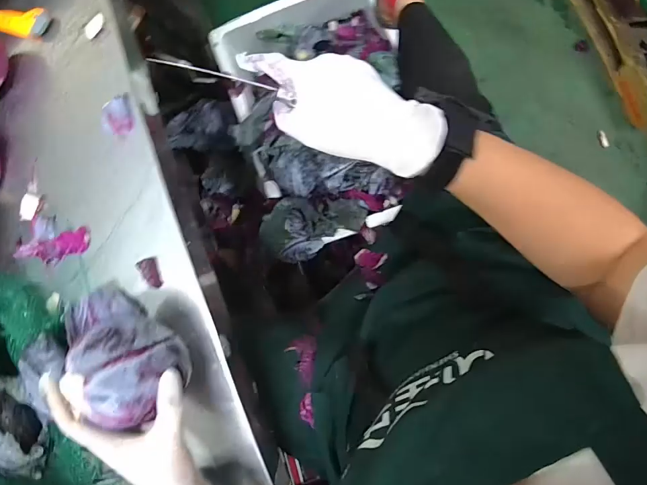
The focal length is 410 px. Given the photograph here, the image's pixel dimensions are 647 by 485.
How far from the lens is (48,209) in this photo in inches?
15.65

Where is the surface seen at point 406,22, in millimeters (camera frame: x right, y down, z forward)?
(178, -438, 731)

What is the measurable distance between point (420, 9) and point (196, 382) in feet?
2.45

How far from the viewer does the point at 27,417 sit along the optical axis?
363mm

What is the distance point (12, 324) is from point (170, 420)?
245 millimetres

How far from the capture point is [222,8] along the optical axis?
124.3cm

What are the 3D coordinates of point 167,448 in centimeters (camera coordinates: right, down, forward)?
(-12.0, 16.1, 27.8)

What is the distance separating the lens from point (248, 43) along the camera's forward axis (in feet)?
3.06

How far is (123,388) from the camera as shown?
27.0 cm

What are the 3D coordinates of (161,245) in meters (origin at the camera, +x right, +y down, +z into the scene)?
(-0.157, 0.000, 0.384)

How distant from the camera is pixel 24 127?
1.331ft

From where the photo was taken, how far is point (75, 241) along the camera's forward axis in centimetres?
38.9

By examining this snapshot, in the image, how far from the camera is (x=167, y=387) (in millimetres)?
291

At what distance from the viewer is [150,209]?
0.38 metres
